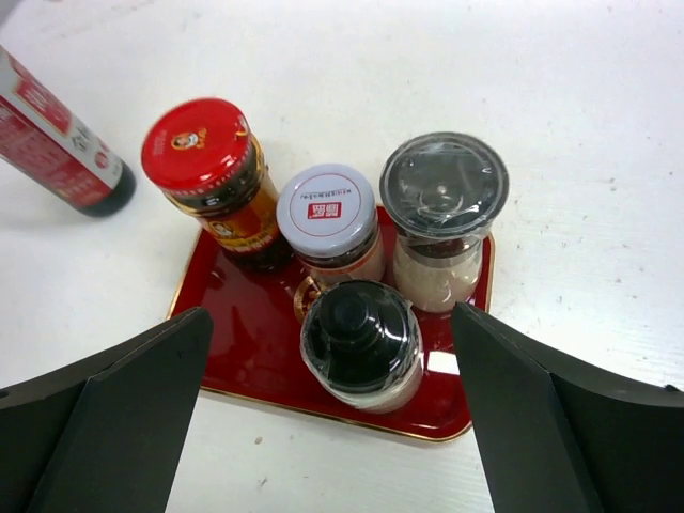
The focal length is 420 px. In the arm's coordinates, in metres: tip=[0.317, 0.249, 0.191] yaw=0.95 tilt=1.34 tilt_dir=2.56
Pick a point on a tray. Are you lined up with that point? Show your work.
Tray: at (254, 363)
Where the gripper would land if it went straight down: (344, 338)
Offset right in the image ≈ -0.094 m
Offset up in the image ≈ 0.025 m (measured parallel to the ground, though from here the point appears below the landing spot)
Image right, in the arm's axes = (cos(yaw), sin(yaw)) = (cos(0.95), sin(0.95)) = (0.582, 0.813)
Image up, in the arm's axes = (-sin(yaw), cos(yaw)) = (-0.813, 0.582)
Move = offset right × image right + offset up × image up = -0.094 × (0.582, 0.813) + 0.025 × (-0.813, 0.582) = (-0.075, -0.062) m
New position = tip + move = (0.317, 0.249) + (-0.075, -0.062) = (0.242, 0.187) m
Distance to move = √((-0.075)² + (-0.062)²) = 0.097 m
Lined up (within 0.02 m)? 0.097 ≥ 0.02, so no
